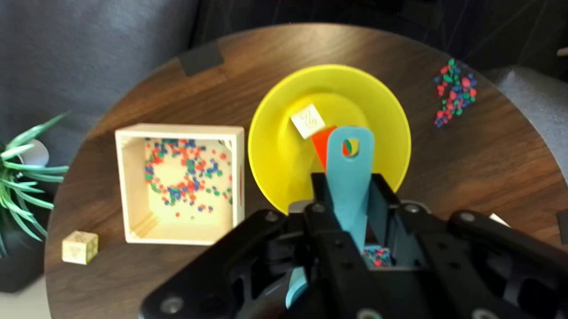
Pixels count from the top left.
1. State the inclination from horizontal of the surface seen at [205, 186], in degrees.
1°
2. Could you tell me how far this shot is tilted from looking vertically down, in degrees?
14°
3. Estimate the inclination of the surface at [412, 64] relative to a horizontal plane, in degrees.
0°
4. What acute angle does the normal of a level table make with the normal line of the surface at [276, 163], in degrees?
46°
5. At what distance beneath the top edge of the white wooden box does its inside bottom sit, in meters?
0.06 m
